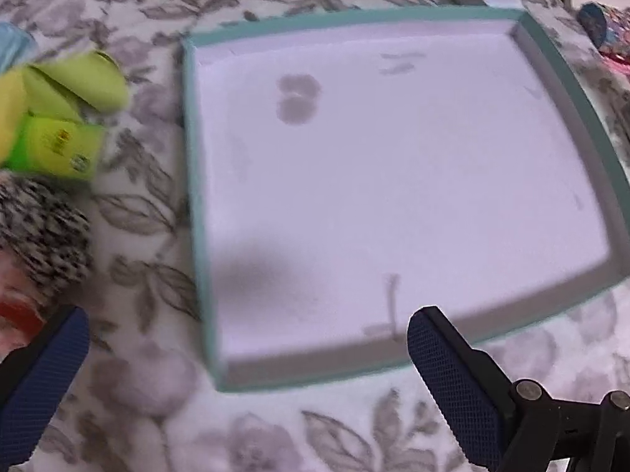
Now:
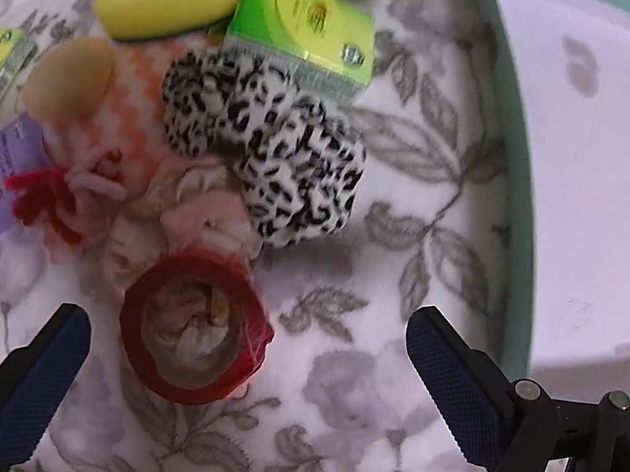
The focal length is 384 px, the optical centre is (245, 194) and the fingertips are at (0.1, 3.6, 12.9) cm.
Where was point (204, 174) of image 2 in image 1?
[7, 258]
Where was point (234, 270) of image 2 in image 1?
[28, 315]
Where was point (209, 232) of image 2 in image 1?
[12, 292]
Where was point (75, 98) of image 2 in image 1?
out of view
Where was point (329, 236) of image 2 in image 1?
[81, 284]
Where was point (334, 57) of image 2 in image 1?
[68, 167]
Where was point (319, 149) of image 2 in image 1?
[56, 231]
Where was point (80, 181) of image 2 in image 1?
out of view
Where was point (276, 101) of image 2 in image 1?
[28, 208]
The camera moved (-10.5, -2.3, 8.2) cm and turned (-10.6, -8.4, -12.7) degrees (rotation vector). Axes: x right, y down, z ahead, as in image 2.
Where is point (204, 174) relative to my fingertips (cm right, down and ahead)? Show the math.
Same point in image 1: (7, 258)
Lens distortion: too large to triangulate
Depth ~ 15.3 cm
Right of the camera = (x - centre x) * depth / focal length = (204 - 245) * 15.3 / 384 = -1.6 cm
Down from the camera = (y - centre y) * depth / focal length = (174 - 194) * 15.3 / 384 = -0.8 cm
Offset = (right, down, depth) - fingertips = (-1.6, -0.8, 15.3) - (0.1, 3.6, 12.9) = (-1.7, -4.4, 2.4) cm
Would closing now pinch that exact spot? no
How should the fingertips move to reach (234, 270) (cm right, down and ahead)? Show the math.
Same point in image 1: (28, 315)
Lens distortion: too large to triangulate
Depth ~ 12.6 cm
Right of the camera = (x - centre x) * depth / focal length = (234 - 245) * 12.6 / 384 = -0.4 cm
Down from the camera = (y - centre y) * depth / focal length = (270 - 194) * 12.6 / 384 = 2.5 cm
Offset = (right, down, depth) - fingertips = (-0.4, 2.5, 12.6) - (0.1, 3.6, 12.9) = (-0.5, -1.1, -0.3) cm
Would closing now pinch that exact spot? maybe
